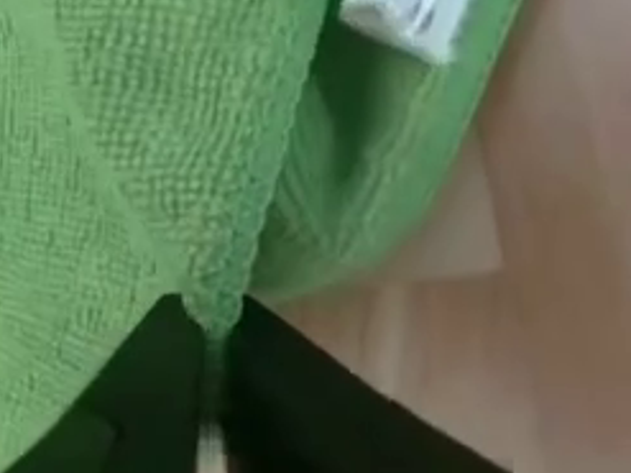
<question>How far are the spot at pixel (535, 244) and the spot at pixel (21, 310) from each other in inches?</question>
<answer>3.0 inches</answer>
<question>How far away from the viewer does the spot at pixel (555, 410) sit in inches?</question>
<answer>4.8 inches</answer>
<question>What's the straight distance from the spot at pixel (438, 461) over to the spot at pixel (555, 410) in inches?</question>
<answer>2.2 inches</answer>
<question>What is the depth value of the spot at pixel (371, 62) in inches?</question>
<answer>4.3 inches</answer>
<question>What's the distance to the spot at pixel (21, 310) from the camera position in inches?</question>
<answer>5.0 inches</answer>
